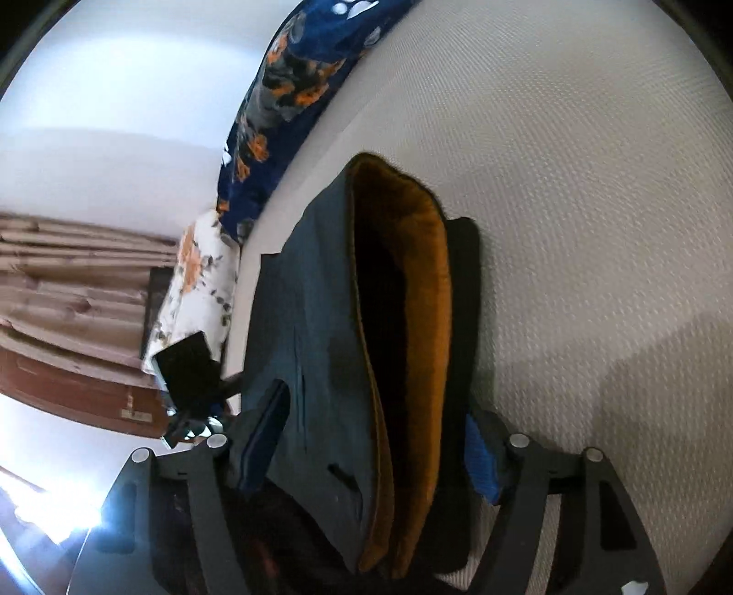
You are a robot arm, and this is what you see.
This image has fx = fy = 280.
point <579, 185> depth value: 9 centimeters.
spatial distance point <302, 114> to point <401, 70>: 28 centimeters.
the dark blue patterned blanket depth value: 37 centimeters.
